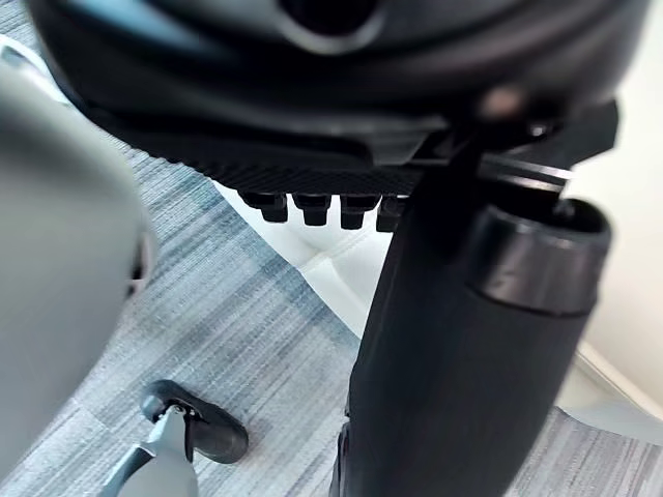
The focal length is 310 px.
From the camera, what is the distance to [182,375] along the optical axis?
0.525 metres

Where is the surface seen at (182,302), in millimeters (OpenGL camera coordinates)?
(-281, -64, -534)

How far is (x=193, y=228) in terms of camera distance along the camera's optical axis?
1.808 feet

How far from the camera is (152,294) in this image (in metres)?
0.523

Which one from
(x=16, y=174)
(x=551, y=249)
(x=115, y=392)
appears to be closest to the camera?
(x=551, y=249)

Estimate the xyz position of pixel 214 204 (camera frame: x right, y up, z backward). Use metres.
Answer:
(-0.239, 0.114, -0.566)

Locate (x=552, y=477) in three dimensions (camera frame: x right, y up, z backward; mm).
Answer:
(504, -512, -739)

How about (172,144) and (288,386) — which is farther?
(288,386)

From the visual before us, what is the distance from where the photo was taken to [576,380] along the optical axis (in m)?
0.217

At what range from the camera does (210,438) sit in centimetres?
47.5

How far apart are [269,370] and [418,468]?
544mm

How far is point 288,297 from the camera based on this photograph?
585 mm

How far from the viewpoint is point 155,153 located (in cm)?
6.0

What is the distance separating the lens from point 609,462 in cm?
82.0

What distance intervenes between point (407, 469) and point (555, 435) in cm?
93.2

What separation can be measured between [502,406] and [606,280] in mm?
174

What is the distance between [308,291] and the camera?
59.6 cm

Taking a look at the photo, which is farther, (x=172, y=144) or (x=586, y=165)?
(x=586, y=165)

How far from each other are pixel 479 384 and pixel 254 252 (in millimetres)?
560

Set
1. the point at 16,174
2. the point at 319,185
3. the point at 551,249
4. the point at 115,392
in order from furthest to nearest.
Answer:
1. the point at 115,392
2. the point at 16,174
3. the point at 319,185
4. the point at 551,249

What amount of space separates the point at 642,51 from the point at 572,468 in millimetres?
943

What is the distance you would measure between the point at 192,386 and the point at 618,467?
1.122 meters

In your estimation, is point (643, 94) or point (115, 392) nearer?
point (643, 94)
